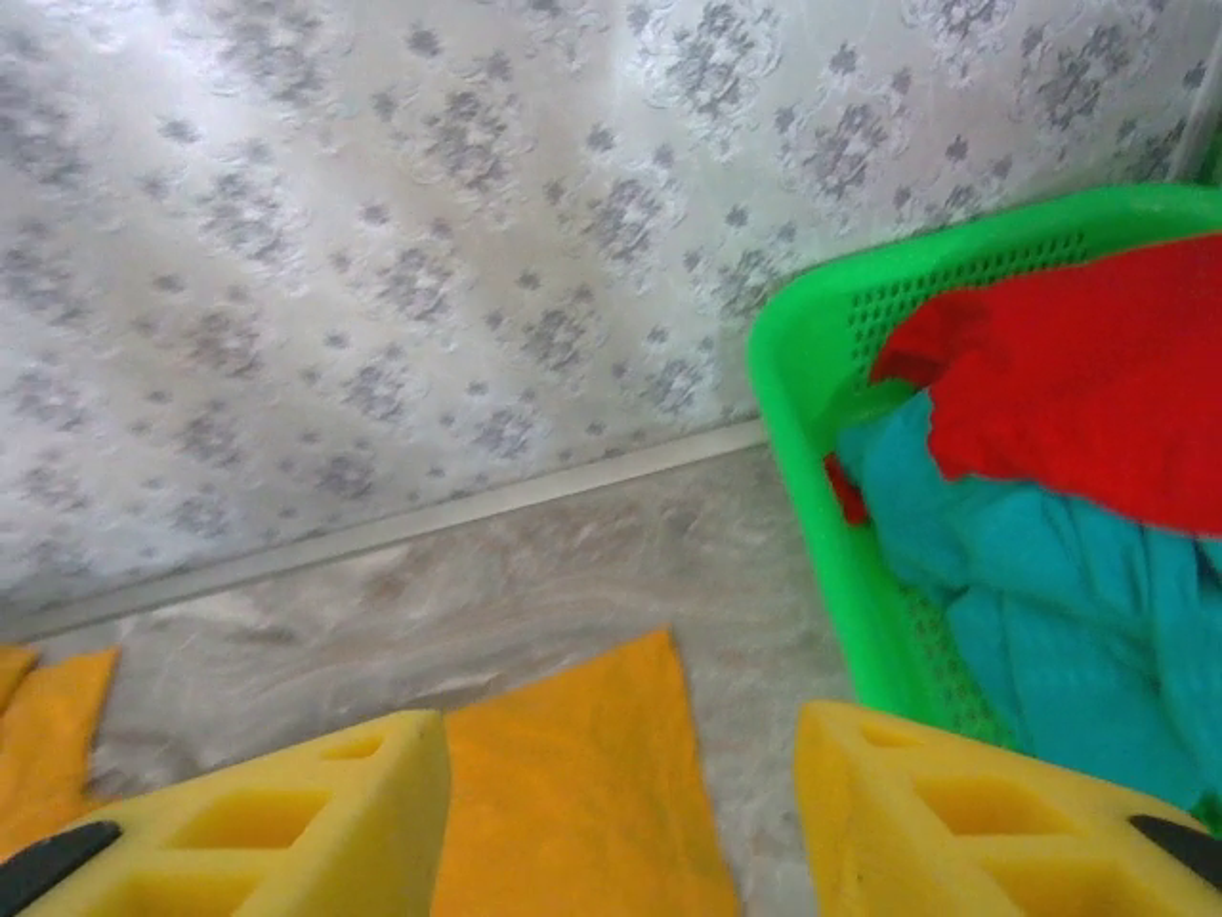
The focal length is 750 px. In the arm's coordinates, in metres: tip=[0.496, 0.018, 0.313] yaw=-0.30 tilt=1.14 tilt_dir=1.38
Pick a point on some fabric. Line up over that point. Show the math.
Fabric: pixel (579, 801)
Spot straight below the gripper: below the picture
Offset right in the picture ~ -0.098 m
Offset up in the picture ~ 0.073 m
Picture right, in the arm's axes = (cos(yaw), sin(yaw)) = (cos(-0.30), sin(-0.30)) = (0.955, -0.296)
Picture up, in the arm's axes = (-sin(yaw), cos(yaw)) = (0.296, 0.955)
Move = offset right * picture right + offset up * picture up = -0.098 * (0.955, -0.296) + 0.073 * (0.296, 0.955) = (-0.072, 0.099) m
New position = tip + move = (0.496, 0.018) + (-0.072, 0.099) = (0.424, 0.117) m
Length of the move = sqrt((-0.072)**2 + 0.099**2) = 0.122 m
Already lined up (within 0.02 m)? 0.122 >= 0.02, so no
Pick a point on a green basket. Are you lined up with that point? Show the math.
Green basket: pixel (821, 333)
Spot straight below the gripper: below the picture
Offset right in the picture ~ 0.068 m
Offset up in the picture ~ 0.289 m
Picture right, in the arm's axes = (cos(yaw), sin(yaw)) = (cos(-0.30), sin(-0.30)) = (0.955, -0.296)
Picture up, in the arm's axes = (-sin(yaw), cos(yaw)) = (0.296, 0.955)
Move = offset right * picture right + offset up * picture up = 0.068 * (0.955, -0.296) + 0.289 * (0.296, 0.955) = (0.150, 0.256) m
New position = tip + move = (0.496, 0.018) + (0.150, 0.256) = (0.646, 0.274) m
Length of the move = sqrt(0.150**2 + 0.256**2) = 0.297 m
Lined up (within 0.02 m)? 0.297 >= 0.02, so no
